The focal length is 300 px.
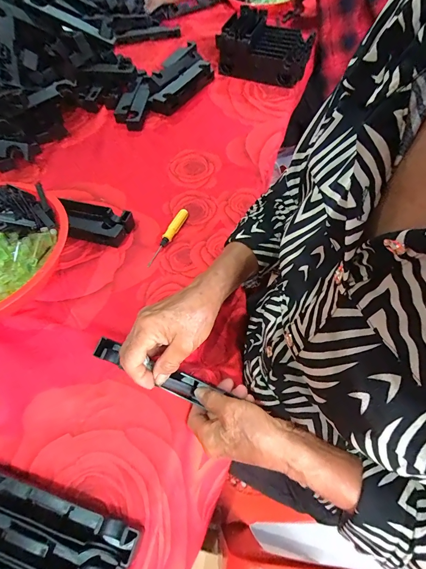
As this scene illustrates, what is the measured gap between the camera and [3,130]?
0.562 meters

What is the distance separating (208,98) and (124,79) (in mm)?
200

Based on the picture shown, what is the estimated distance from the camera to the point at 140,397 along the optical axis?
0.351 meters

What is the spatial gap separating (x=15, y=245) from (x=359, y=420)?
1.495 feet

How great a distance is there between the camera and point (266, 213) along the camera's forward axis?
0.381m

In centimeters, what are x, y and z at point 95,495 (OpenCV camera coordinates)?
(-11.5, 20.7, 29.6)

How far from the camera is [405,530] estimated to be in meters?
0.225

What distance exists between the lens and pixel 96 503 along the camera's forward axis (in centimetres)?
29.3

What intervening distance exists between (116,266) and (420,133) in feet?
1.260

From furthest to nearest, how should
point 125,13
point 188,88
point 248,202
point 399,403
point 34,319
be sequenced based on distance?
point 125,13 > point 188,88 > point 248,202 > point 34,319 > point 399,403

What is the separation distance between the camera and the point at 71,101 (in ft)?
2.111

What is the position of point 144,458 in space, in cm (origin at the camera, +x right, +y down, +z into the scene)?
(-7.1, 18.0, 31.3)

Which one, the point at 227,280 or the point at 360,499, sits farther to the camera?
the point at 227,280

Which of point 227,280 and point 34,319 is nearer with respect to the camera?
point 227,280

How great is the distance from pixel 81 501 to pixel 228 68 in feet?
3.044

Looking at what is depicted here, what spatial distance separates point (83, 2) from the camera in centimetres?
87.8

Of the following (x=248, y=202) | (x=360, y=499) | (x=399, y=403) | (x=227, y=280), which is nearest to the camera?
(x=399, y=403)

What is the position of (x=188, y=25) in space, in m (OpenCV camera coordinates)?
(-0.074, -0.787, 0.921)

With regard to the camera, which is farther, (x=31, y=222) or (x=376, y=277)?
(x=31, y=222)

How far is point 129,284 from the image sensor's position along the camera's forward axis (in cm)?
43.7

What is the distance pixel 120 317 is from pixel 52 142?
461mm

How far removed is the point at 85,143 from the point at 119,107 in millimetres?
117

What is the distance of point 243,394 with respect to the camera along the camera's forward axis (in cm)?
33.6
